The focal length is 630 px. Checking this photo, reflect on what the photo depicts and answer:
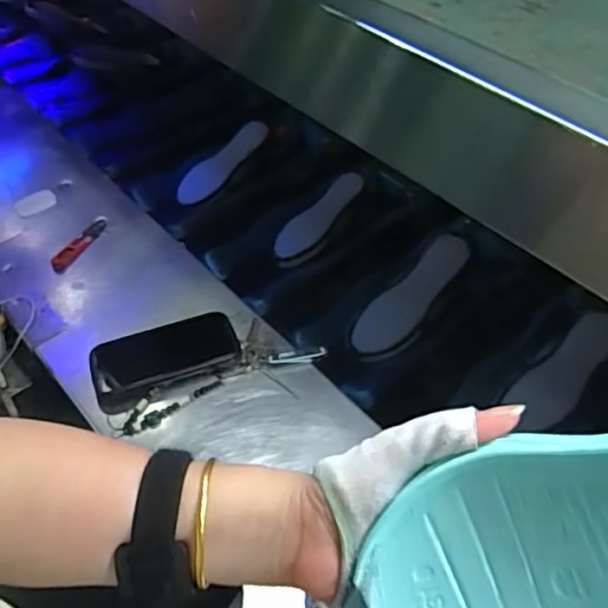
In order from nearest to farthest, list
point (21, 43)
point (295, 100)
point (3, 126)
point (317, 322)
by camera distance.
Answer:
1. point (295, 100)
2. point (317, 322)
3. point (3, 126)
4. point (21, 43)

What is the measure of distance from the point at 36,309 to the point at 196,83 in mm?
619

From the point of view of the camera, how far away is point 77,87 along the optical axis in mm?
1171

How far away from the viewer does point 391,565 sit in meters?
0.29

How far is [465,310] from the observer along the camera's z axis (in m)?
0.91

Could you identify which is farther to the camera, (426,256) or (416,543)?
(426,256)

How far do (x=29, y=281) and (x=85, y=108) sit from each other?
0.52 m

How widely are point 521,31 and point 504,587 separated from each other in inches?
13.83

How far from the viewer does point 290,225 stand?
35.95 inches

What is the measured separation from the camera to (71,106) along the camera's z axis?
1.17 m

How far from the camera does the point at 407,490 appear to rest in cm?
29.1

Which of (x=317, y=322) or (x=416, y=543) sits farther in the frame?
(x=317, y=322)

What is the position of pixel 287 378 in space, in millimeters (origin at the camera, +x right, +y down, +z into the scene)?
(-19, 84, 726)

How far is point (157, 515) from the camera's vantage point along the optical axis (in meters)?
0.30

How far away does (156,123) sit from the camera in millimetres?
1133

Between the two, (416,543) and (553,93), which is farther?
(553,93)

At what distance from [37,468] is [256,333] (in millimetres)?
464

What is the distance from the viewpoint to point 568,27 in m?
0.45

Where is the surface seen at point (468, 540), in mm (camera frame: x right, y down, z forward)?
(72, 103, 287)

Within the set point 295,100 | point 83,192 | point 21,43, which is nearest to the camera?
point 295,100

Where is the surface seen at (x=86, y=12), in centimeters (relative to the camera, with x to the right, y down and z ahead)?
(-48.2, -64.5, 131.9)

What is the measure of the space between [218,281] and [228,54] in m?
0.35

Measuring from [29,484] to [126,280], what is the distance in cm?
54.9
